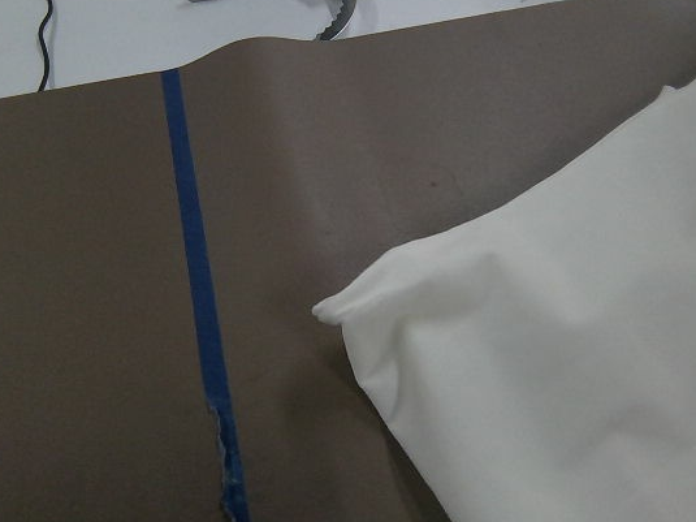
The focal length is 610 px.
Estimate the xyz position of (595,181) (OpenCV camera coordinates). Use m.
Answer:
(0.122, -0.039, 0.301)

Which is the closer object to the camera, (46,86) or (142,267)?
(142,267)

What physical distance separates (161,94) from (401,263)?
17.5 cm

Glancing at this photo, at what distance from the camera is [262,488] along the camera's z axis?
9.12 inches

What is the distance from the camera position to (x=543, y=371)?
0.256m

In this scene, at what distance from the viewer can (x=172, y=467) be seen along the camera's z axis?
0.771ft

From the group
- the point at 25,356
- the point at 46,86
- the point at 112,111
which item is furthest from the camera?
the point at 46,86

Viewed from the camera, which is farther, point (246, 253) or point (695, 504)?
point (246, 253)

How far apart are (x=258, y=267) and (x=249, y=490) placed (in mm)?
97

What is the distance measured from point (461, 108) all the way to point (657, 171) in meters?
0.105

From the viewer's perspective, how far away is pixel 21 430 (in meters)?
0.241

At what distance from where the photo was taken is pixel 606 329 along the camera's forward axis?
0.868 ft

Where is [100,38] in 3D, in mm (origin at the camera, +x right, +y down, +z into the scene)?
(-214, -193, 515)

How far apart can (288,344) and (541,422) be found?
0.355 ft

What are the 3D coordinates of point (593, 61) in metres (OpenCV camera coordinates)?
(0.143, -0.116, 0.353)

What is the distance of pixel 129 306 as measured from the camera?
269mm

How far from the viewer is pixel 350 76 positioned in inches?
13.58

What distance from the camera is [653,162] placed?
310mm

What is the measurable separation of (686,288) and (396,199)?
13.8 centimetres

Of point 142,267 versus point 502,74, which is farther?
point 502,74

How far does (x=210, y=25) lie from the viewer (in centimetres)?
52.3

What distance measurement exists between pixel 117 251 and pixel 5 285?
5.1cm

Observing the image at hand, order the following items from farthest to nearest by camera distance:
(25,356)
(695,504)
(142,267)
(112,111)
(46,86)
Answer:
(46,86) > (112,111) > (142,267) > (25,356) > (695,504)
